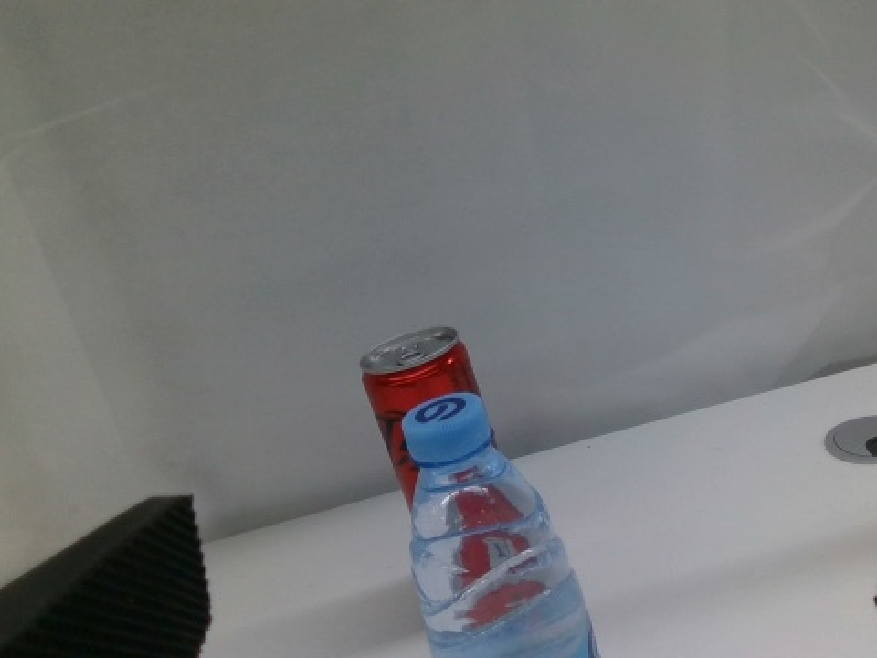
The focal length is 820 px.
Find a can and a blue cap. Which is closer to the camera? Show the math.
Can: pixel (417, 366), depth ≈ 41.5 cm
Blue cap: pixel (446, 423), depth ≈ 29.3 cm
Comparison: 29.3 < 41.5
Closer: blue cap
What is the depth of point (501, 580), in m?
0.29
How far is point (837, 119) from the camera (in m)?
0.60
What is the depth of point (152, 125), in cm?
54.1
